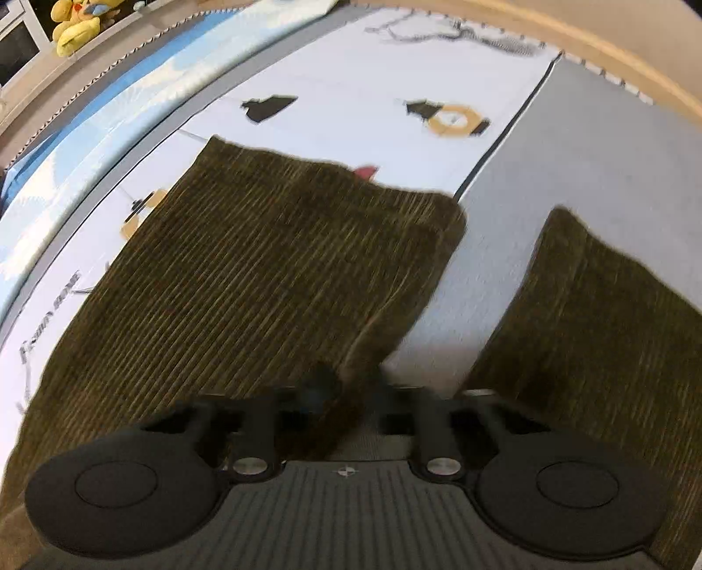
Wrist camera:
Give the depth of the point at (568, 511) relative to the camera.
a: 147 millimetres b: 290 millimetres c: 38 millimetres d: 75 millimetres
c
Could you estimate how far the point at (186, 384) is from the camera?
a: 164 millimetres b: 258 millimetres
a
What's the depth of the point at (245, 257) in this frame?
a: 203 millimetres b: 864 millimetres c: 533 millimetres d: 329 millimetres
a
